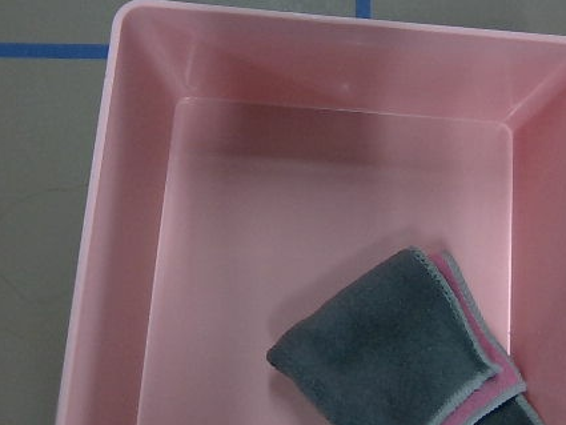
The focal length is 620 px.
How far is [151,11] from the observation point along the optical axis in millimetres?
318

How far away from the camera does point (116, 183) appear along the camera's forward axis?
321 mm

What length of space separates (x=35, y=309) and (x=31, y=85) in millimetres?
145

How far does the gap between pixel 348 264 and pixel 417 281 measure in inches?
1.91

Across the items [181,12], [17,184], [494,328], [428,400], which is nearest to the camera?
[181,12]

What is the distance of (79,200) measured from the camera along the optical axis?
1.319 feet

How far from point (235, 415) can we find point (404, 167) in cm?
18.7

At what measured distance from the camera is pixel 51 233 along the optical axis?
1.308 feet

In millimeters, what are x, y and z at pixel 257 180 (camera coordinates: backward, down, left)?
(-398, -20, 16)

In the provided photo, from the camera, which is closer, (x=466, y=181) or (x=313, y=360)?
(x=313, y=360)

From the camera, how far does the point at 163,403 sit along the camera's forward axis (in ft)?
1.23

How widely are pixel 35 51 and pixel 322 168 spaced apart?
0.20 m

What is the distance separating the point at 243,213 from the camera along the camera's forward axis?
39.4 centimetres

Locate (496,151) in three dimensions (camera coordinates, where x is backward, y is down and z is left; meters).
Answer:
(-0.397, -0.041, -0.141)

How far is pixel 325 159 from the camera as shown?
400 mm

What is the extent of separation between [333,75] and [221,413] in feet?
0.70

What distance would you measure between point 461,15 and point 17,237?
0.33m

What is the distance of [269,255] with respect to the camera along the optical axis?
15.31 inches

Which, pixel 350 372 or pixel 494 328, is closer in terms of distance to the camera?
pixel 350 372

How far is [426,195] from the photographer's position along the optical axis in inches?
15.47

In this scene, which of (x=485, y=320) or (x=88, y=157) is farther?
(x=88, y=157)

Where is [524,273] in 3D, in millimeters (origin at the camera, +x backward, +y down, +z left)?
(-366, 38, -148)

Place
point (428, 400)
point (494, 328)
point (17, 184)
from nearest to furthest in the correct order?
point (428, 400) < point (494, 328) < point (17, 184)
